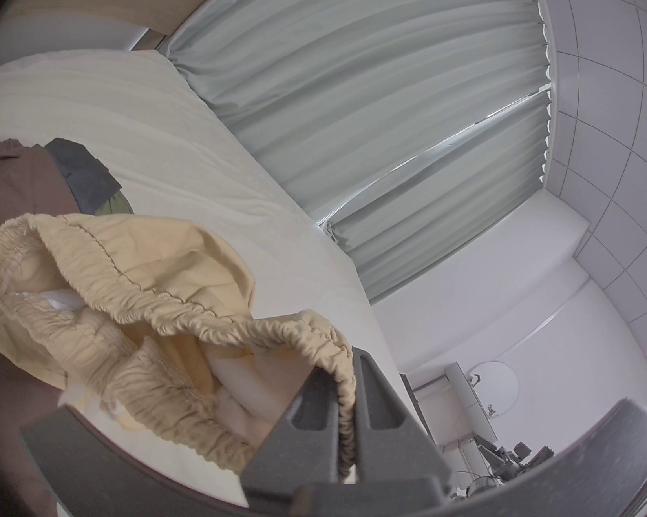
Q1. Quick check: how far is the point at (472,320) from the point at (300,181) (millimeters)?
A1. It comes to 2119mm.

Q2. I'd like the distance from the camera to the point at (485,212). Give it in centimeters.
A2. 169.4cm, roughly.

